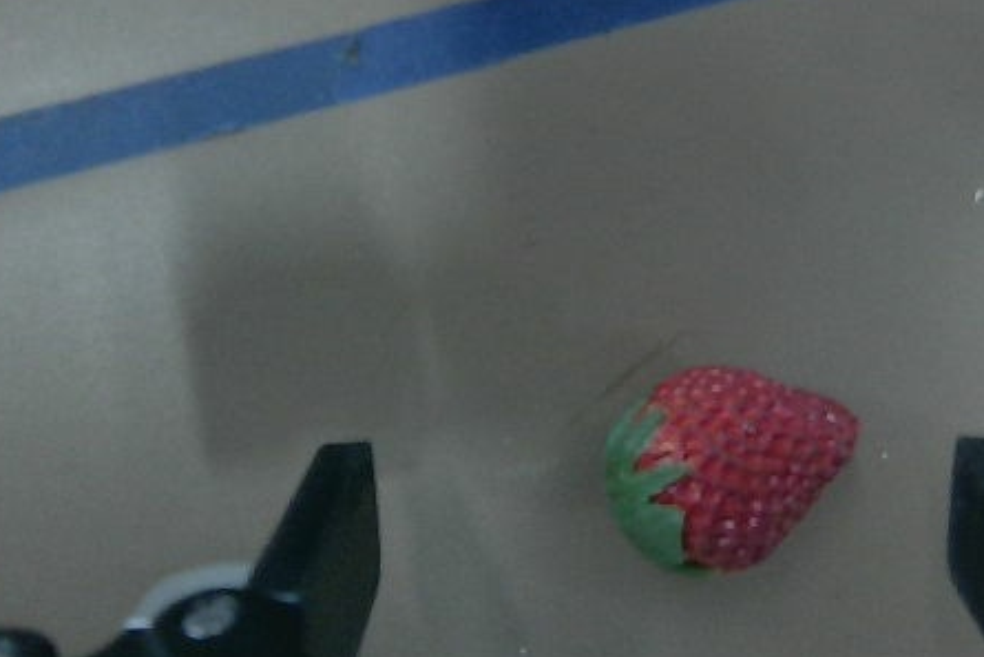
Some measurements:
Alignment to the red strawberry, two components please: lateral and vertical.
right by 0.7 cm, up by 0.5 cm
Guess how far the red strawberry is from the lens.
15.1 cm
